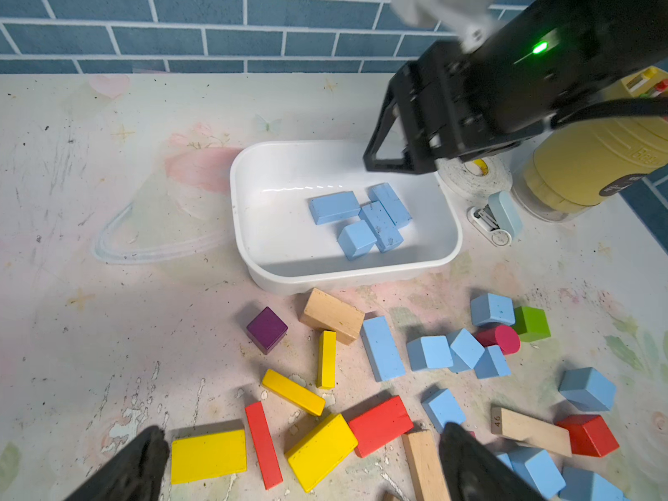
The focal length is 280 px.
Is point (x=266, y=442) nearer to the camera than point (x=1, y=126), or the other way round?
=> point (x=266, y=442)
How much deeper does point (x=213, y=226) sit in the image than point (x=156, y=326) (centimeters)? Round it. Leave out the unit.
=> 7
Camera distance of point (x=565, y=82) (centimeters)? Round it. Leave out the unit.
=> 15
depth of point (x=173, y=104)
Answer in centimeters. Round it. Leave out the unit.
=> 40
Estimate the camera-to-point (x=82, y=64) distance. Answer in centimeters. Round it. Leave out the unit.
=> 39
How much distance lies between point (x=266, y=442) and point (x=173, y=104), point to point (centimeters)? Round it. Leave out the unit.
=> 43
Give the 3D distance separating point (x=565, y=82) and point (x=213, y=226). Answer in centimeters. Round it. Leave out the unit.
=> 31
